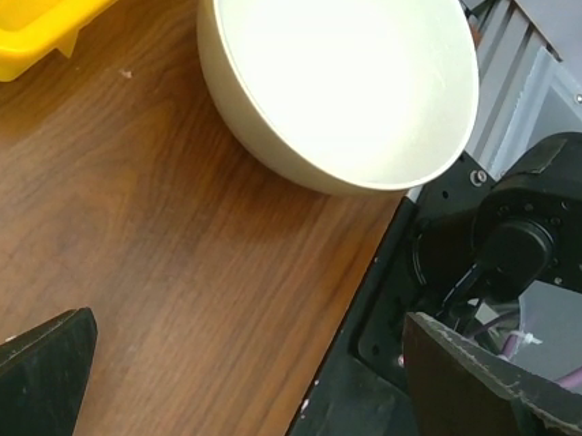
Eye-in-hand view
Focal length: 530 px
Give me the depth of the spot at 406,68.
Answer:
Around 369 mm.
Depth to the spot at 446,363, please.
Answer:
Around 112 mm.
What distance is the spot at 120,421 from the camera at?
Answer:
Around 273 mm.
What's the distance to the spot at 60,206 from the camera position?
Answer:
Around 283 mm.
Distance from camera to the spot at 44,413: does it exceed 50 mm? Reply YES or NO.
Answer:
YES.
How far away from the viewer does the spot at 417,22 sit?
Answer:
Around 363 mm.
What distance separates the spot at 549,432 from the camera?
Answer:
Around 72 mm.
Work out how far the spot at 60,206 is from the spot at 44,413.
Answer:
Around 190 mm.
